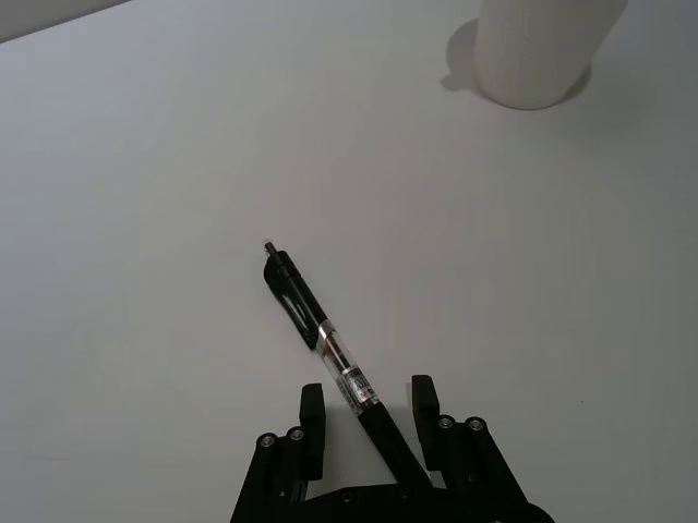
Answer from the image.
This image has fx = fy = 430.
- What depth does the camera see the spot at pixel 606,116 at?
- 0.263 m.
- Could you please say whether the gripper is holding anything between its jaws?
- No, the gripper's jaws are open and not gripping anything.
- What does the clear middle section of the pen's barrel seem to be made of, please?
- Transparent plastic
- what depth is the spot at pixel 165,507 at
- 0.173 m.
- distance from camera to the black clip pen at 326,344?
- 0.192 m.
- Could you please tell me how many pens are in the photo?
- There is one pen.
